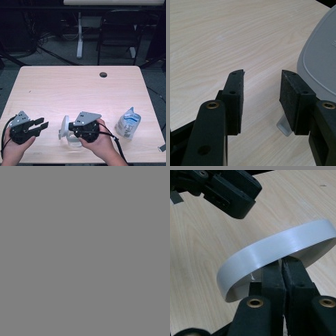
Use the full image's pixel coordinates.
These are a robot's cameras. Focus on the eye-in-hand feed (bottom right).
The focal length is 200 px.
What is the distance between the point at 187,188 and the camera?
16.1cm

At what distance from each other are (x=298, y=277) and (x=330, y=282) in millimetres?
223

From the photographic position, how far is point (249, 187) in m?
0.193

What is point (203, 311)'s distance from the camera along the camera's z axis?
25.9 centimetres

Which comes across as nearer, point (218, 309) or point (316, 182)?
point (218, 309)

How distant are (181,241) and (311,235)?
0.947ft

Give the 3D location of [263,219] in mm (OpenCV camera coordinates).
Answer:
(20, -62, 375)

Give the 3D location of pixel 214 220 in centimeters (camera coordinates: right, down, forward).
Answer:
(-7.2, -6.0, 37.5)

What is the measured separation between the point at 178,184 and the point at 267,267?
10.8 centimetres

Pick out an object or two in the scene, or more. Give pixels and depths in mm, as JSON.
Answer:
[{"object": "lid", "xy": [284, 243], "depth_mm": 93}]

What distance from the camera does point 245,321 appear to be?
0.200 ft

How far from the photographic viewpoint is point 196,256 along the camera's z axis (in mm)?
320

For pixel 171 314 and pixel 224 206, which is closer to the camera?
pixel 224 206

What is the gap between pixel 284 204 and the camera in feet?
1.336

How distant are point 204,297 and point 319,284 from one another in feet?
0.533

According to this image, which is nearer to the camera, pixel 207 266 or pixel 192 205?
pixel 207 266

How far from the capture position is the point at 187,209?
0.398 meters

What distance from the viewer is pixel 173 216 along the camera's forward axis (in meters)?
0.386
